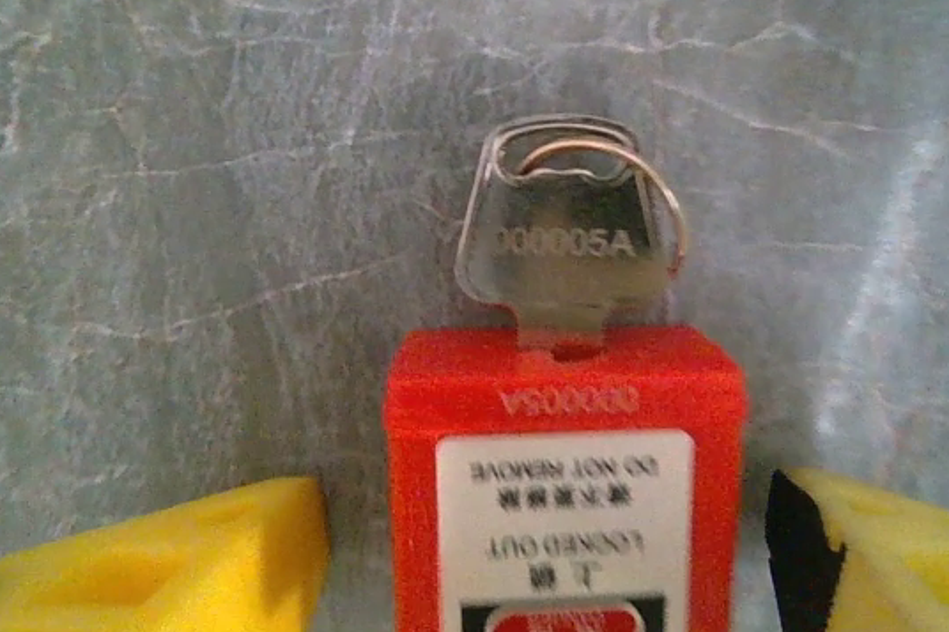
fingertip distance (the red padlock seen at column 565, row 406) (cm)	3
